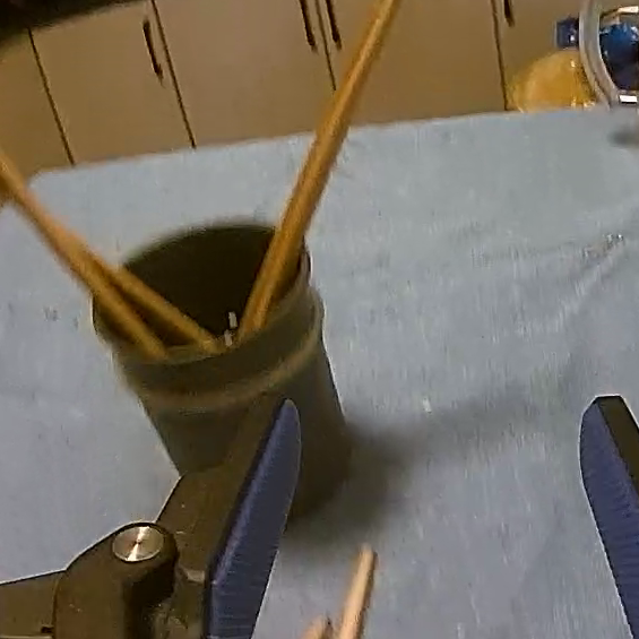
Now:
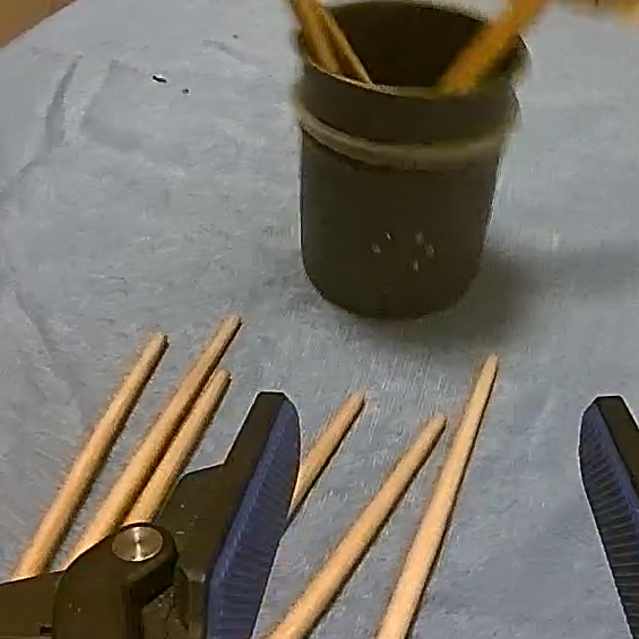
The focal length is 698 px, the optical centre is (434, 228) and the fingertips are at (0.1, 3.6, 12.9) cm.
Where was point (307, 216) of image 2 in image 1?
[173, 457]
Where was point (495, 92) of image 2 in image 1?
[296, 304]
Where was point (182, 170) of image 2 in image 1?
[82, 409]
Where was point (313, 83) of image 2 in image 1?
[130, 360]
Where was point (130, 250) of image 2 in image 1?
[49, 507]
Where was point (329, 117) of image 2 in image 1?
[159, 385]
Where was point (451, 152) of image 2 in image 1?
[274, 377]
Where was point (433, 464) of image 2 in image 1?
out of view
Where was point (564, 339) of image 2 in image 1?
[442, 509]
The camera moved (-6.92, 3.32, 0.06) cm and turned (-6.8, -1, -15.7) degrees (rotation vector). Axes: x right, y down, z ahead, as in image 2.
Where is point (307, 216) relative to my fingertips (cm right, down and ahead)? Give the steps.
In image 1: (173, 457)
Lens distortion: too large to triangulate
Depth by eye ≈ 26.0 cm
Right of the camera = (x - centre x) * depth / focal length = (307 - 434) * 26.0 / 698 = -4.7 cm
Down from the camera = (y - centre y) * depth / focal length = (216 - 228) * 26.0 / 698 = -0.4 cm
Offset = (right, down, depth) - fingertips = (-4.7, -0.4, 26.0) - (0.1, 3.6, 12.9) = (-4.8, -4.0, 13.1) cm
If I closed now, would that point be between the fingertips? no
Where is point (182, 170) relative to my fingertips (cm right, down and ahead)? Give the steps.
In image 1: (82, 409)
Lens distortion: too large to triangulate
Depth by eye ≈ 33.7 cm
Right of the camera ≈ -12.8 cm
Down from the camera ≈ -3.0 cm
Offset = (right, down, depth) - fingertips = (-12.8, -3.0, 33.7) - (0.1, 3.6, 12.9) = (-12.9, -6.6, 20.8) cm
If I closed now, would that point be between the fingertips? no
